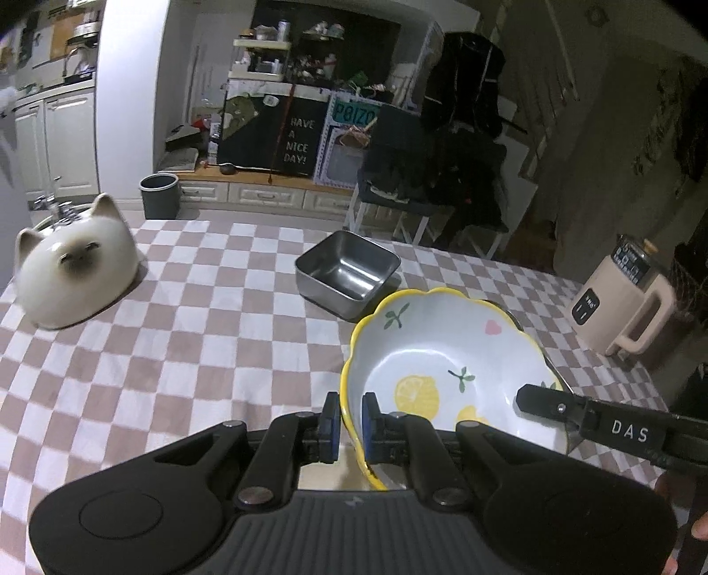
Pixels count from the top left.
### In this picture, how far from the camera is the grey bin seen at x=159, y=195, in cm? Number only.
149.9

### closer one? the beige electric kettle seen at x=624, y=301 / the white lemon-print bowl seen at x=443, y=367
white lemon-print bowl

### Depth of the spot at x=299, y=65 from the viewer, in cm? Number only.
142.5

### Tell me which of the square steel dish seen at x=348, y=272 and the spot at x=341, y=66 sits nearer to the lens.
square steel dish seen at x=348, y=272

### What's the camera depth reading for the spot at x=243, y=282, in cm? Number only.
40.0

### What is the distance between the square steel dish seen at x=348, y=272 and the white lemon-print bowl seen at x=443, y=367, measured point to point, in cm? Number only.
28.6

### Please report the distance between the lens and the spot at x=332, y=111. [cm] Number only.
156.3

### From the camera's point of view, is the spot at x=467, y=415 or the spot at x=231, y=259 farther away?
spot at x=231, y=259

